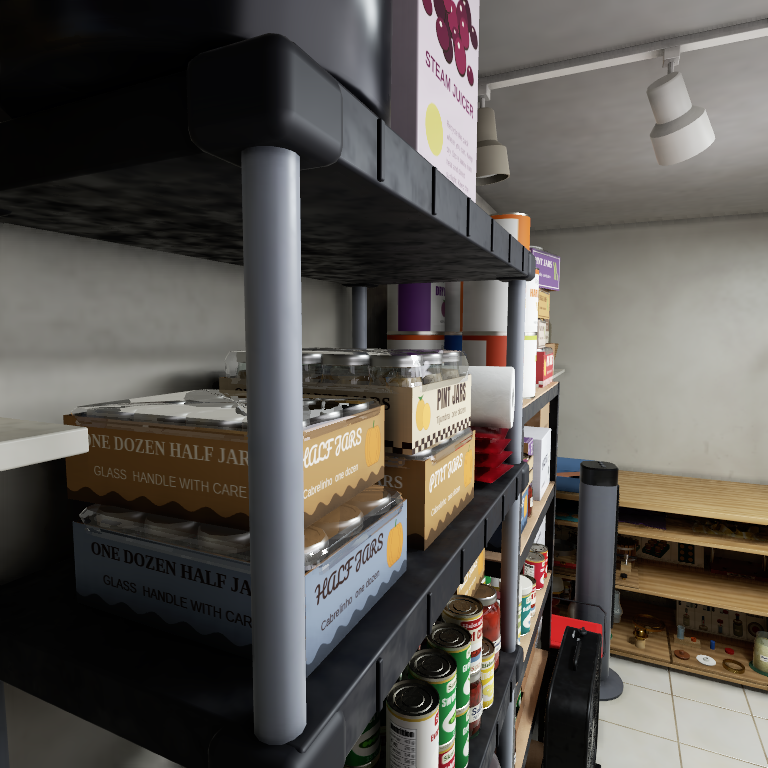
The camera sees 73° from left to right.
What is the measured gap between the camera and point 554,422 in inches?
76.65

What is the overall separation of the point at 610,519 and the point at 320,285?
73.05 inches

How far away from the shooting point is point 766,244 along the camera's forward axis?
2.78 meters

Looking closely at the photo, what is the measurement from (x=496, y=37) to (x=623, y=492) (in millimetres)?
2300

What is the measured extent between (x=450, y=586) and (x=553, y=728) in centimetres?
132.3

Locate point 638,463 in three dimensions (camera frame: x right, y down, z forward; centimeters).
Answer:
(154.0, 48.1, 313.0)

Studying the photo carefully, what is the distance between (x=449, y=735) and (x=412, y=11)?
972 millimetres

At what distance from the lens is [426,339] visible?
1324 mm

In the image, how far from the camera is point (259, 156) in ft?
1.06

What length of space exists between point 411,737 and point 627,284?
9.733 feet

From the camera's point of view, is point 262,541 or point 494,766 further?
point 494,766

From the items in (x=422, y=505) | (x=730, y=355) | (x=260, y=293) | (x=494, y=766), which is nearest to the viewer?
(x=260, y=293)

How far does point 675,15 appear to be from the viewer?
106.6 cm

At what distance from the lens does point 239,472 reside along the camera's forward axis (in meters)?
0.48

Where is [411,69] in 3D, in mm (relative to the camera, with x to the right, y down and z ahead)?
(32, -362, 595)

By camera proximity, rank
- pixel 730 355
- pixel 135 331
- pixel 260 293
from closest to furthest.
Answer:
pixel 260 293
pixel 135 331
pixel 730 355

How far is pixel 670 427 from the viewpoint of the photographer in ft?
9.98

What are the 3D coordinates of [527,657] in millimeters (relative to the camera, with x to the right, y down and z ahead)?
(413, 787, 1488)

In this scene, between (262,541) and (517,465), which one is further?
(517,465)

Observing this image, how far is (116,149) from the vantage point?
377 millimetres

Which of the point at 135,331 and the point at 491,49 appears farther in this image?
the point at 491,49

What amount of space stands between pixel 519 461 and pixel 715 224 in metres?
2.53

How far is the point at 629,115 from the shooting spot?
1.55m
